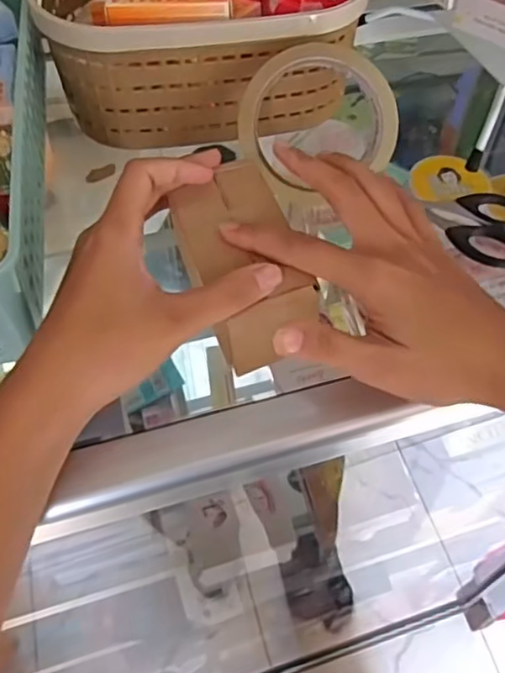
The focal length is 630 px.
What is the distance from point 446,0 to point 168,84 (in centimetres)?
18.5

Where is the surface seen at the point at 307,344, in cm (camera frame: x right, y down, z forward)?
(2.5, 0.1, 28.1)

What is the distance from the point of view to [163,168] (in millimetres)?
316

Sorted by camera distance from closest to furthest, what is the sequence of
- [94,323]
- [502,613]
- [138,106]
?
[94,323]
[138,106]
[502,613]

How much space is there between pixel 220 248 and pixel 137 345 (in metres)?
0.07

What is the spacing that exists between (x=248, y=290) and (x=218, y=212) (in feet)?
0.19

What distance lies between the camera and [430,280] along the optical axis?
0.961ft

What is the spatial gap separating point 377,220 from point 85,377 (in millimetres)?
156

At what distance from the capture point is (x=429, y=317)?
287mm

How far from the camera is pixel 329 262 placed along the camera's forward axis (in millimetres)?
297

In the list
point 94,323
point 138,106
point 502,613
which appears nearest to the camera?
point 94,323

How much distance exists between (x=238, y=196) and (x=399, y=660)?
116.4 centimetres

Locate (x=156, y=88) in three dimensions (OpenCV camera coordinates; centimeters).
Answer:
(-6.1, -15.9, 38.5)

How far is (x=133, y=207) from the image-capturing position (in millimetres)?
299

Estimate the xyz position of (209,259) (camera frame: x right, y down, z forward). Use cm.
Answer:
(-2.2, -4.1, 32.0)

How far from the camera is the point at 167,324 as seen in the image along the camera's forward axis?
0.29 metres

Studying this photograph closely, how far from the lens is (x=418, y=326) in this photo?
11.30 inches

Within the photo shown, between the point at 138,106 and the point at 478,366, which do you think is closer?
the point at 478,366

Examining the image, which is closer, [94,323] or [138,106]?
[94,323]

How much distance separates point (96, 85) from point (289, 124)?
13.3 cm

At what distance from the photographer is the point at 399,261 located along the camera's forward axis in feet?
0.97

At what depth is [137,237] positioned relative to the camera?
0.30 metres
